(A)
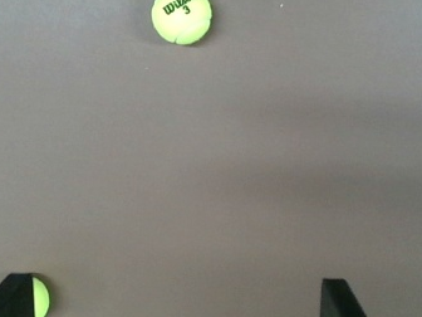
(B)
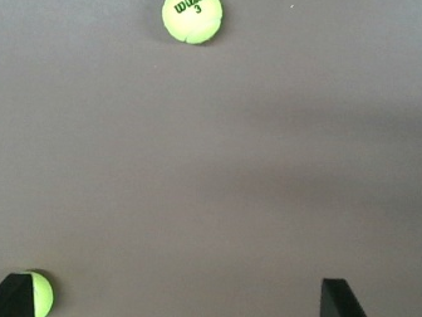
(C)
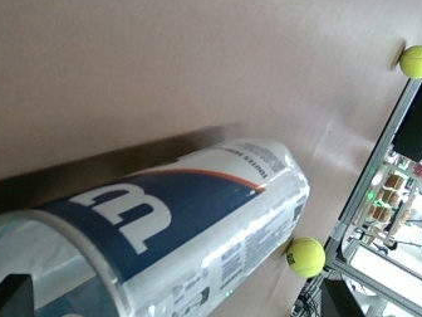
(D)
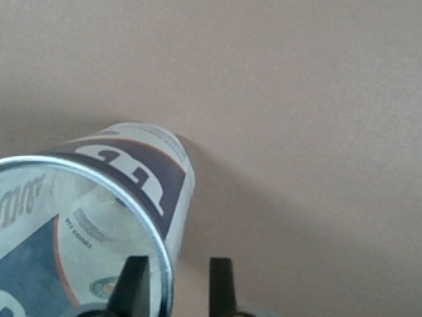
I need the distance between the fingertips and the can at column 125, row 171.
49 mm.

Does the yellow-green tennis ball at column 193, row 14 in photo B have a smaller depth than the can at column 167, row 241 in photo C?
No.

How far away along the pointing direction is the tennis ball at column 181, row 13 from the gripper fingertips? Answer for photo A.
391 mm.

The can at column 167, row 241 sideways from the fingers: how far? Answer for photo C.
Left 5 mm.

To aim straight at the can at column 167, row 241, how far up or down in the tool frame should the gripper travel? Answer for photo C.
Up 18 mm.

